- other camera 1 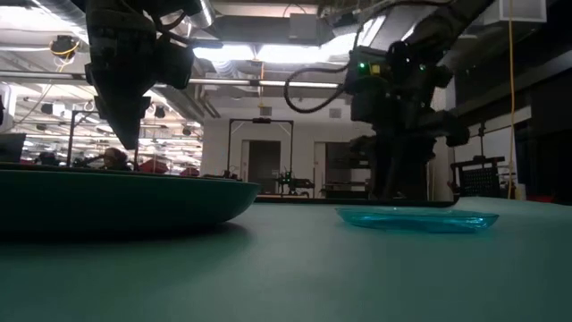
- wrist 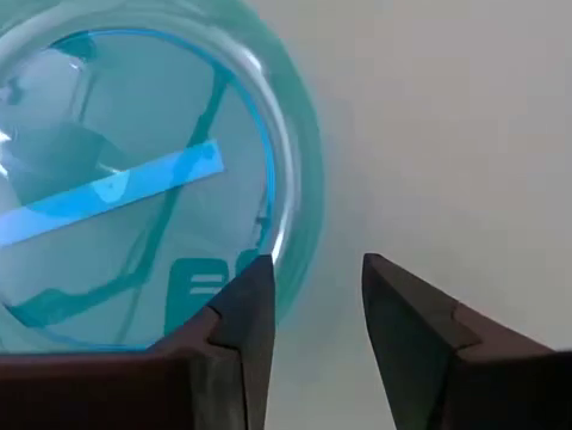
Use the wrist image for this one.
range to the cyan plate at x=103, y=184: 15.0 cm.
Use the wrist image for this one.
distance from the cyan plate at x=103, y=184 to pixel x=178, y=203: 3.1 cm.
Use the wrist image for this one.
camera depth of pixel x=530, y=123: 15.0 cm.
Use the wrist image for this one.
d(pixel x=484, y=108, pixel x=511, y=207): 3.8 cm.
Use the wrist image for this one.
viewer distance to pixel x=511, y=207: 14.9 cm.
